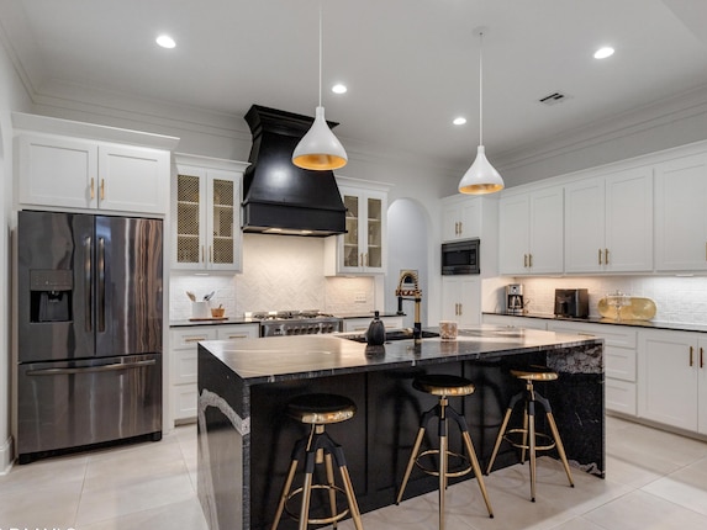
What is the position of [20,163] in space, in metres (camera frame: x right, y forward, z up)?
(-2.42, 3.08, 0.74)

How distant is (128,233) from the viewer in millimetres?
3360

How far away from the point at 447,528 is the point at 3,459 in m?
2.91

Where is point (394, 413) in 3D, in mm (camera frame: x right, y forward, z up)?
(242, 2550, -886)

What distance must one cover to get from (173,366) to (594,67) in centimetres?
432

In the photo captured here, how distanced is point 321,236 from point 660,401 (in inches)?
144

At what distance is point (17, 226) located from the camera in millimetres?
3006

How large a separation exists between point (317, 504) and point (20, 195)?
298 centimetres

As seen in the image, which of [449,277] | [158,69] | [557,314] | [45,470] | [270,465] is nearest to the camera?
[270,465]

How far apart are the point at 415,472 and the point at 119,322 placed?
245cm

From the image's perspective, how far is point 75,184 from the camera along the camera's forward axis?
327cm

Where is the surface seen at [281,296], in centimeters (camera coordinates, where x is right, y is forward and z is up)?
(-82, 489, -36)

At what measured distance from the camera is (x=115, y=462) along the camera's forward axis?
3065mm

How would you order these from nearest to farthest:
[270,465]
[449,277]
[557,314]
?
[270,465], [557,314], [449,277]

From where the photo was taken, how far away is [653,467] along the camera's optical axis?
119 inches

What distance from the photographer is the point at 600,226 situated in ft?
14.5

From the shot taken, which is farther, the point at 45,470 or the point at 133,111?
the point at 133,111

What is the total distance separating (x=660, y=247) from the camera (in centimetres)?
394

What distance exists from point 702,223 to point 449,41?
2.64 m

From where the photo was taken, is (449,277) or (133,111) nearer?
(133,111)

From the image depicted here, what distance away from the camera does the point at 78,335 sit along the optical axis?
10.4ft

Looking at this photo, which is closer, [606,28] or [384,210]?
[606,28]

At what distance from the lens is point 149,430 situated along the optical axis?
135 inches
